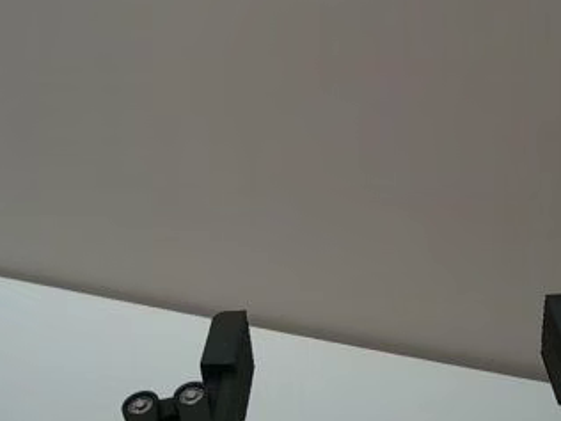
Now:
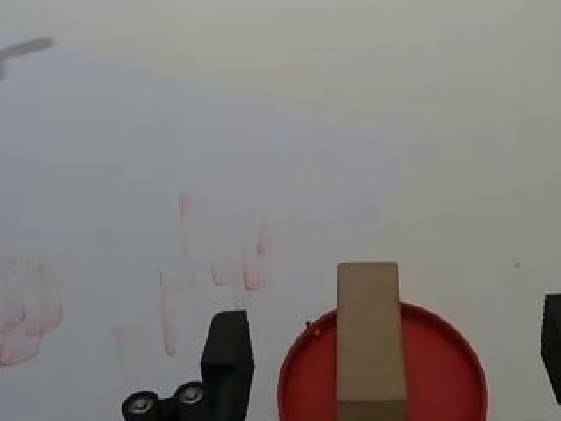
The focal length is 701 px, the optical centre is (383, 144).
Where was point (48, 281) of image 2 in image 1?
out of view
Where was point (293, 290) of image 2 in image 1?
out of view
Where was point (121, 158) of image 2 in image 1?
out of view
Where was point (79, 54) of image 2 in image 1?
out of view
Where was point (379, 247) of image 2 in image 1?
out of view
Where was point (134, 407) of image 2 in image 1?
on the gripper
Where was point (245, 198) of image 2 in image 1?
out of view
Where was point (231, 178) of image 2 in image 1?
out of view
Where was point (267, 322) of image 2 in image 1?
out of view
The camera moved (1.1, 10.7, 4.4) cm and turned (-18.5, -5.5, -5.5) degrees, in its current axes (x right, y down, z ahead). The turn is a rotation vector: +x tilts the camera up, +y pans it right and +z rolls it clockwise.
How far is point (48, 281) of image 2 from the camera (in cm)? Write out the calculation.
In image 1: out of view, so can't triangulate
Estimated depth: about 25.2 cm
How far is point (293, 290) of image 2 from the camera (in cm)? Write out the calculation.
In image 1: out of view, so can't triangulate
Estimated depth: about 25.4 cm
